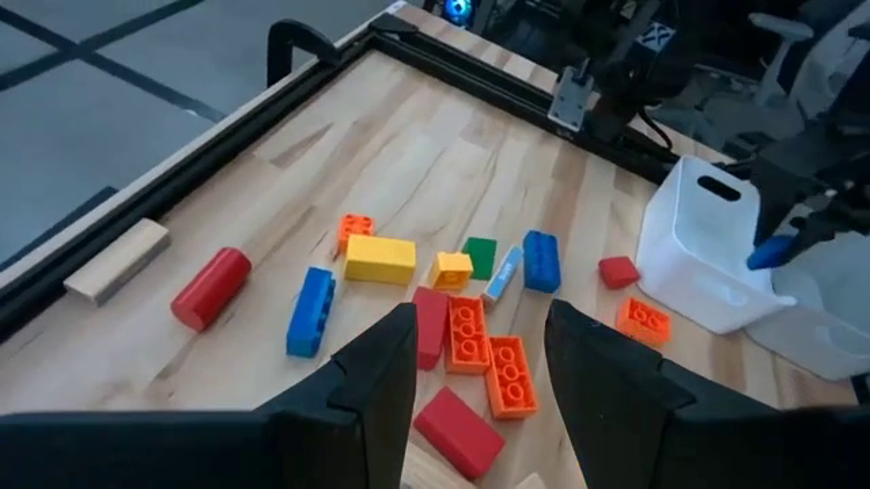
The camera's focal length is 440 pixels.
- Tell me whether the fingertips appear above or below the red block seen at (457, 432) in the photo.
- The fingertips appear above the red block seen at (457, 432) in the photo.
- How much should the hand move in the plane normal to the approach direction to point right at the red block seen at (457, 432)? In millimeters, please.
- Aligning the claw with the red block seen at (457, 432) in the end effector's frame takes 2 mm right and 175 mm down.
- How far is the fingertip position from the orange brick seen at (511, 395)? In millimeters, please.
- That's about 264 mm.
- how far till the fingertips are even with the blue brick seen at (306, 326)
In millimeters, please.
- I'd say 191 mm.
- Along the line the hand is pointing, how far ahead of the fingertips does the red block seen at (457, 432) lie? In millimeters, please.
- It's 153 mm.
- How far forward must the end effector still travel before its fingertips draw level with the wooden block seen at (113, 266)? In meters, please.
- 0.209 m along the approach axis.
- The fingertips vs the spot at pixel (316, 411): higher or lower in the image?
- In the image, the fingertips appear higher than the spot at pixel (316, 411).
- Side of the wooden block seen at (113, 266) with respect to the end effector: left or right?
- Looks like left.
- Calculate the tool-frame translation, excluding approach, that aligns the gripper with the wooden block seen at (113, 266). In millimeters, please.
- Move the gripper 258 mm left and 70 mm down.
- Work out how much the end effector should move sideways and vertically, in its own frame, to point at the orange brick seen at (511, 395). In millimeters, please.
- The alignment correction needed for the orange brick seen at (511, 395) in the gripper frame is 47 mm right and 174 mm down.
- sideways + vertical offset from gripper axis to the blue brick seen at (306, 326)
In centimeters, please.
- Aligning the claw with the blue brick seen at (306, 326) in the gripper frame takes 11.0 cm left and 11.1 cm down.
